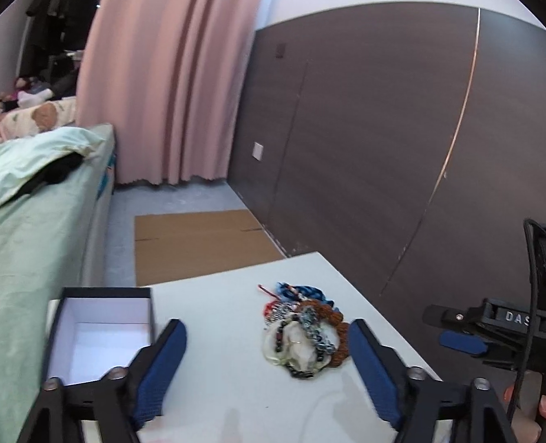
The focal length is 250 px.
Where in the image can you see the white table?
(231, 379)

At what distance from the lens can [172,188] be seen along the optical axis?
1.608 metres

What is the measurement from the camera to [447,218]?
52.9 cm

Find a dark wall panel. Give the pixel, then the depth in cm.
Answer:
(386, 155), 69.1 cm

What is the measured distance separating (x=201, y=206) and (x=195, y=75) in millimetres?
821

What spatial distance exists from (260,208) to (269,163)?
263 mm

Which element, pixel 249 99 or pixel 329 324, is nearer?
pixel 329 324

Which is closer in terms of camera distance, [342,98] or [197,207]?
[342,98]

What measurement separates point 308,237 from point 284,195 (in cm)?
25.6

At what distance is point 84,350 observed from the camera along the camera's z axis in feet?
0.601

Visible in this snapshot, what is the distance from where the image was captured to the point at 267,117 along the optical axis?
129.6cm

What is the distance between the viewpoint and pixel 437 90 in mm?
509

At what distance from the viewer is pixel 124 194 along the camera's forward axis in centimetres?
142.1

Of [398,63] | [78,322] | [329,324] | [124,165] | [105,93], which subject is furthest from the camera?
[124,165]

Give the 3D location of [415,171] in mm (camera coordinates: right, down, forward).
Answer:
(393, -150, 609)

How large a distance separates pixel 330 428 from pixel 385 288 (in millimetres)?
600

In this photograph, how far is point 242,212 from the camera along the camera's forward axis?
1.499m

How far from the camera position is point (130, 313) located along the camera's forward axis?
8.90 inches

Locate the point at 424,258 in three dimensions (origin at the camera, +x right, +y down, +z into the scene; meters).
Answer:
(0.412, 0.088, 0.589)
